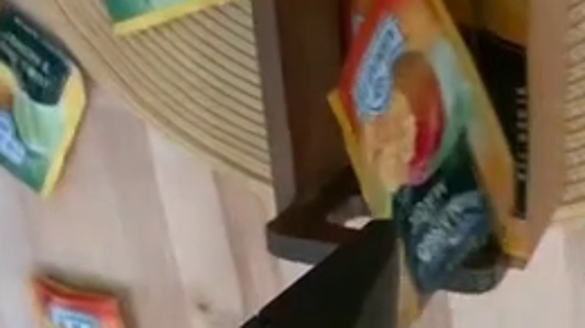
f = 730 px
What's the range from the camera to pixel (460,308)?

approx. 27.0 cm

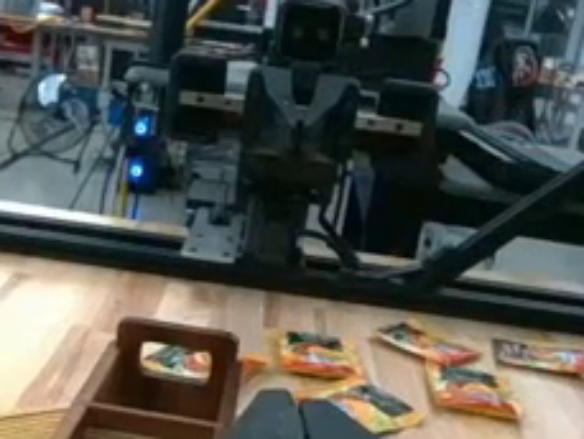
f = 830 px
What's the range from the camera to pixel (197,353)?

approx. 51.9 cm

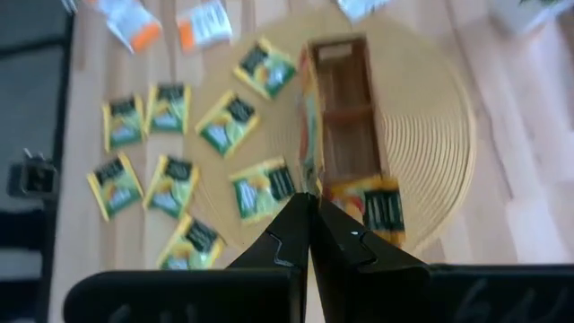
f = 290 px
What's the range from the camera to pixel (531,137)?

approx. 33.6 cm

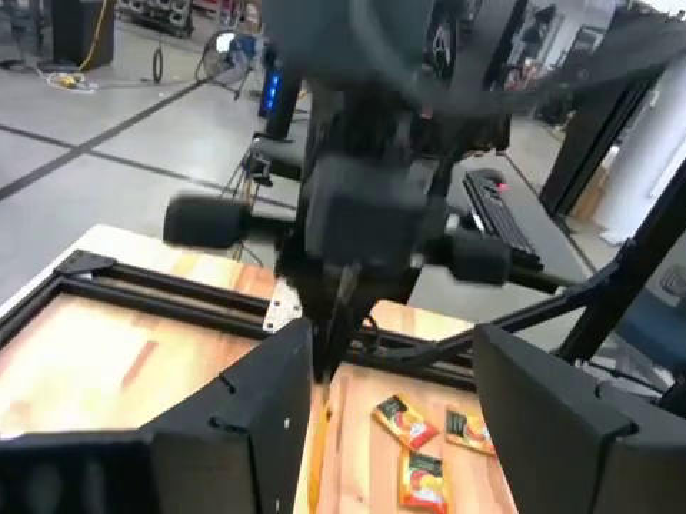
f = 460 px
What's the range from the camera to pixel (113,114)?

approx. 338.6 cm

